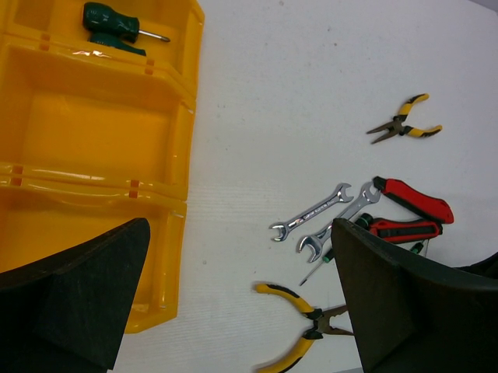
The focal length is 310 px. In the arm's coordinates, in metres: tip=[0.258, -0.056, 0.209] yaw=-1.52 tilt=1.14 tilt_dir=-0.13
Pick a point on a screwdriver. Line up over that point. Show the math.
Screwdriver: at (101, 19)
Where the gripper would land: (181, 241)
Gap right in the image ≈ -0.097 m
Gap up in the image ≈ 0.236 m
Image right, in the arm's axes = (cos(yaw), sin(yaw)) = (cos(-1.52), sin(-1.52)) = (0.051, -0.999)
Image up, in the arm's axes = (-sin(yaw), cos(yaw)) = (0.999, 0.051)
Move = gap right * image right + gap up * image up = -0.097 * (0.051, -0.999) + 0.236 * (0.999, 0.051) = (0.231, 0.109) m
Goal = tip + move = (0.258, -0.056) + (0.231, 0.109) = (0.489, 0.053) m
Distance to move = sqrt(0.231^2 + 0.109^2) = 0.255 m
Lined up before moving (within 0.02 m)? 0.255 >= 0.02, so no
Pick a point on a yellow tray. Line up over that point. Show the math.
Yellow tray: at (47, 217)
Where the gripper would land: (181, 241)
Gap right in the image ≈ -0.129 m
Gap up in the image ≈ 0.024 m
Image right, in the arm's axes = (cos(yaw), sin(yaw)) = (cos(-1.52), sin(-1.52)) = (0.051, -0.999)
Image up, in the arm's axes = (-sin(yaw), cos(yaw)) = (0.999, 0.051)
Move = gap right * image right + gap up * image up = -0.129 * (0.051, -0.999) + 0.024 * (0.999, 0.051) = (0.017, 0.130) m
Goal = tip + move = (0.258, -0.056) + (0.017, 0.130) = (0.275, 0.074) m
Distance to move = sqrt(0.017^2 + 0.130^2) = 0.131 m
Lined up before moving (within 0.02 m)? 0.131 >= 0.02, so no
